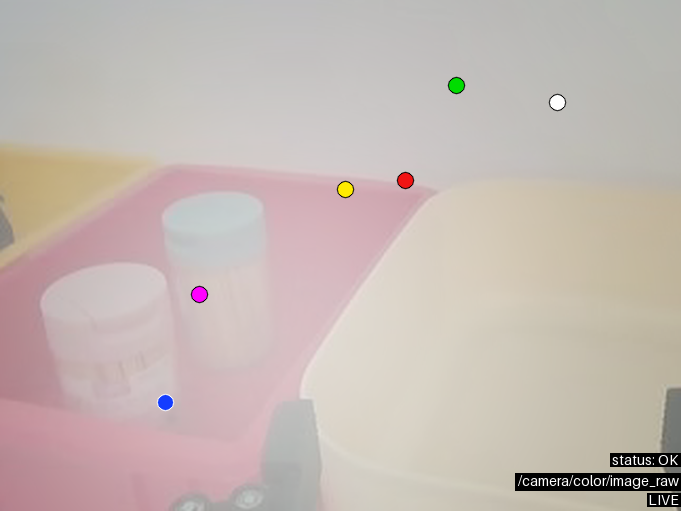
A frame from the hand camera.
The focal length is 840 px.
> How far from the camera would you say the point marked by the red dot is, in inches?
21
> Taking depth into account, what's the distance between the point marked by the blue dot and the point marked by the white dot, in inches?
11
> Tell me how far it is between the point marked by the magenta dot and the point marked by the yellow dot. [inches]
4
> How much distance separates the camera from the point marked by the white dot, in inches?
19
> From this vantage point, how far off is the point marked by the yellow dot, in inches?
19
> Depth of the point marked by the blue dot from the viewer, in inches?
15
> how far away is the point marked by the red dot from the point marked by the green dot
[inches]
3
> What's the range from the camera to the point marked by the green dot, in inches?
20
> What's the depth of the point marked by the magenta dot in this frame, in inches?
17
